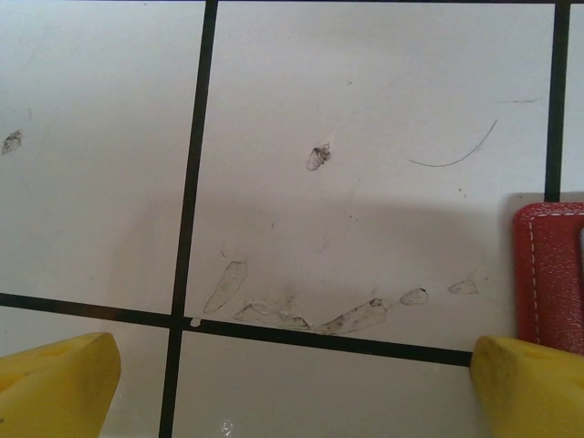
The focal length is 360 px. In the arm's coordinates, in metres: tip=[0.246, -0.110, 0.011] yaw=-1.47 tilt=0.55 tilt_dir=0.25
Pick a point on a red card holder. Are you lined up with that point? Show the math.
Red card holder: pixel (546, 228)
Spot straight below the gripper: (297, 345)
Offset right in the image ≈ 0.064 m
Offset up in the image ≈ 0.032 m
Image right, in the arm's axes = (cos(yaw), sin(yaw)) = (cos(-1.47), sin(-1.47)) = (0.101, -0.995)
Image up, in the arm's axes = (-sin(yaw), cos(yaw)) = (0.995, 0.101)
Move = offset right * image right + offset up * image up = 0.064 * (0.101, -0.995) + 0.032 * (0.995, 0.101) = (0.038, -0.060) m
New position = tip + move = (0.246, -0.110) + (0.038, -0.060) = (0.284, -0.170) m
Length of the move = sqrt(0.038^2 + (-0.060)^2) = 0.071 m
Lined up (within 0.02 m)? 0.071 >= 0.02, so no
